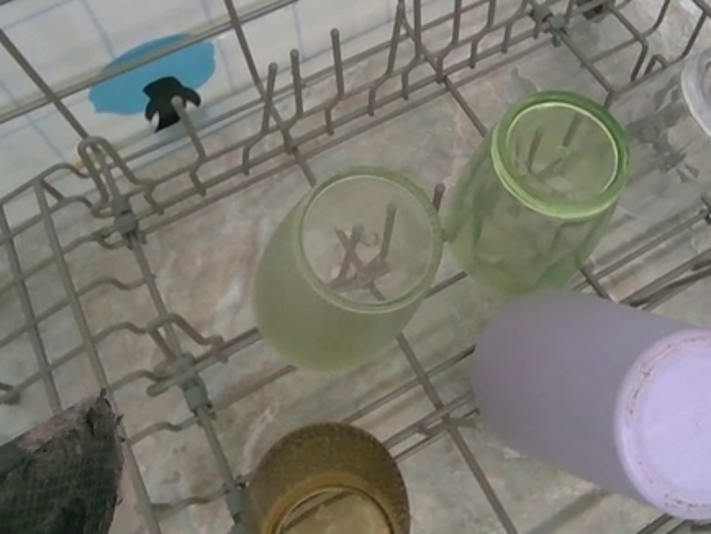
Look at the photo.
Forward distance along the gripper's axis, fingertips to the dish rack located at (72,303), in cm? 22.4 cm
Is the dish rack left or right of the gripper, and by how much, in cm? 19.8 cm left
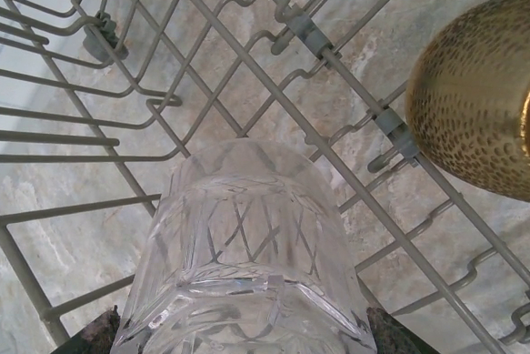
Forward distance along the gripper's axis, fingertips to the dish rack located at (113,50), in cm? 22.9 cm
Is the dish rack left or right of the gripper, and by how much, in cm? 9.9 cm left
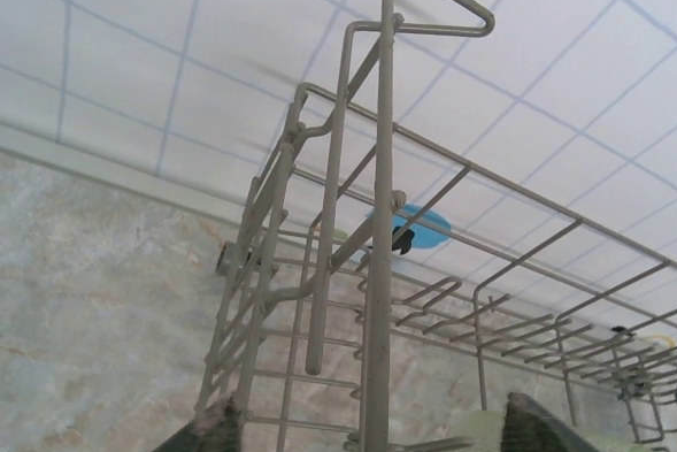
Forward distance along the gripper's axis, fingertips to the dish rack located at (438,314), in cm? 29.4 cm
Is the dish rack left or right of the gripper, and by how much, in cm? 6.6 cm right
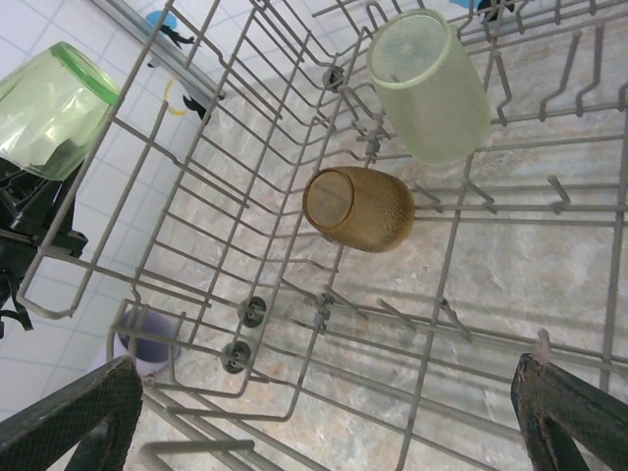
Forward distance along the gripper's axis, fingertips to the amber cup, in cm? 19.6 cm
Is the amber cup left or right of the gripper, and by how much, in cm? 2.6 cm right
